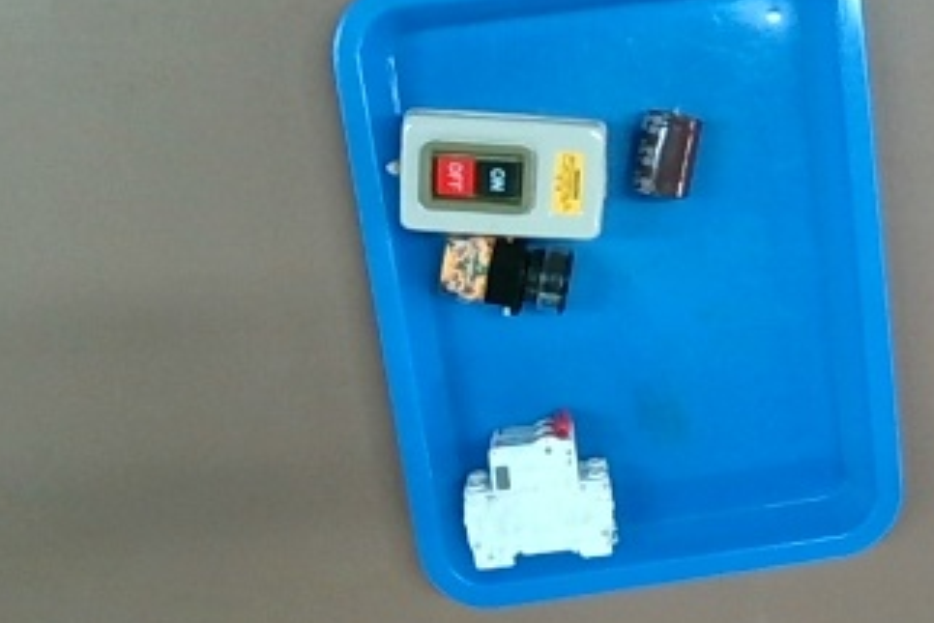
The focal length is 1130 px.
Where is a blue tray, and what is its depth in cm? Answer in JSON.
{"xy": [715, 357], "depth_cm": 62.0}
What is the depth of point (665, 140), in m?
0.568
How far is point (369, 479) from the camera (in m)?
0.622
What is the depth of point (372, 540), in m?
0.629
